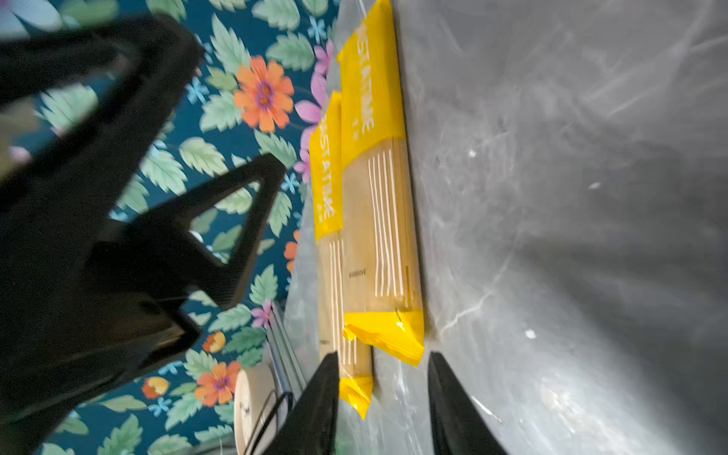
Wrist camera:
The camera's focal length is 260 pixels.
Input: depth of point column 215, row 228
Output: Around 17.1in.
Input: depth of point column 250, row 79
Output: Around 16.1in.
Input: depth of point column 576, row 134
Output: Around 4.9in.
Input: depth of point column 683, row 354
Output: Around 3.6in.
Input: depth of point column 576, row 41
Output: Around 5.0in.
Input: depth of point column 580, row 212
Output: Around 4.7in.
